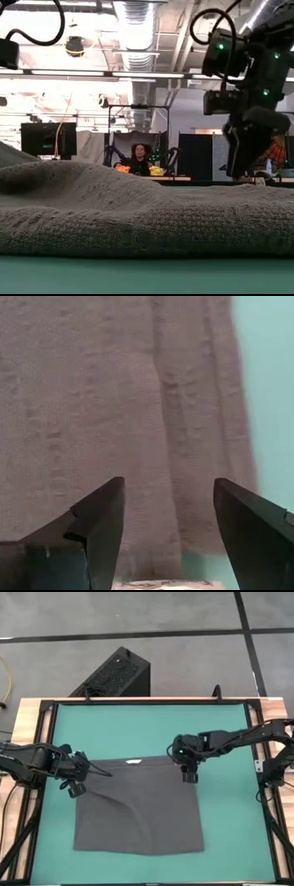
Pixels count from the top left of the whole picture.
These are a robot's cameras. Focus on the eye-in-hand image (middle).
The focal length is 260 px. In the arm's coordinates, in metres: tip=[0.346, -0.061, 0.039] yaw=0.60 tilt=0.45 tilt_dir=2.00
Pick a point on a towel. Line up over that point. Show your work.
Towel: at (43, 410)
Spot straight below the gripper: (156, 483)
Error right in the picture: about -0.059 m
Error up in the picture: about 0.038 m
Picture right, in the arm's axes = (cos(yaw), sin(yaw)) = (cos(0.60), sin(0.60)) = (0.825, 0.565)
Picture up, in the arm's axes = (-sin(yaw), cos(yaw)) = (-0.565, 0.825)
Move = error right * picture right + error up * picture up = -0.059 * (0.825, 0.565) + 0.038 * (-0.565, 0.825) = (-0.070, -0.002) m
New position = tip + move = (0.346, -0.061) + (-0.070, -0.002) = (0.276, -0.063) m
Distance to move = sqrt((-0.070)^2 + (-0.002)^2) = 0.070 m
Already lined up (within 0.02 m)? 0.070 >= 0.02, so no
